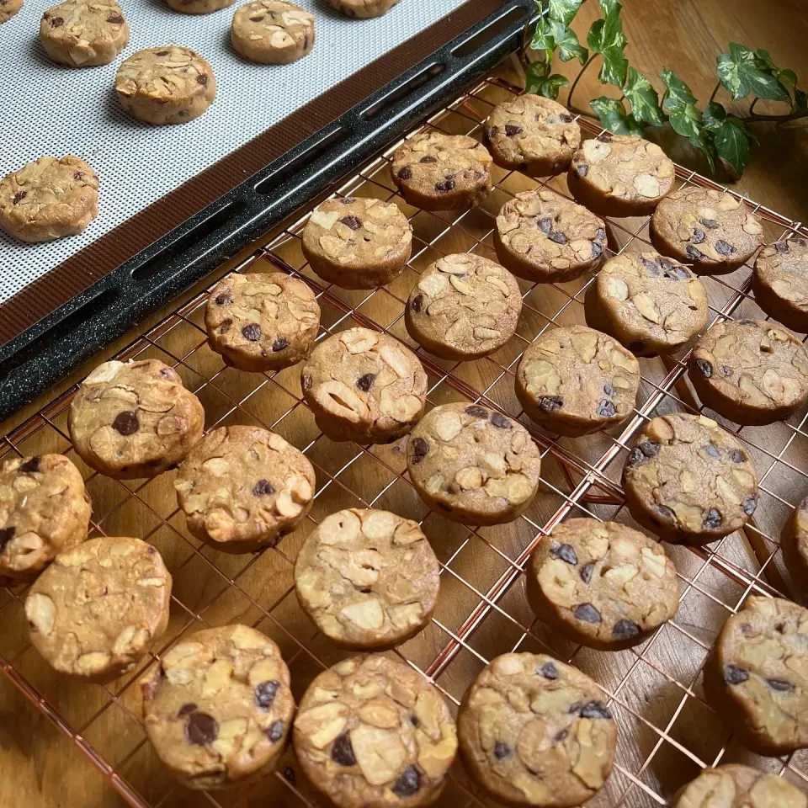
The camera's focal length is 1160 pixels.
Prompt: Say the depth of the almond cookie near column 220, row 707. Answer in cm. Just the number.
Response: 33.4

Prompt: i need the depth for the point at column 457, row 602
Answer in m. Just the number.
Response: 0.395

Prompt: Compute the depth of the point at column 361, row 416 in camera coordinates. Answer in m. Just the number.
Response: 0.392

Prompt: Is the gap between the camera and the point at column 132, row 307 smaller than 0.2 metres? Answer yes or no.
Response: No.

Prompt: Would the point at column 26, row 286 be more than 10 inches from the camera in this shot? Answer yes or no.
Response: Yes.

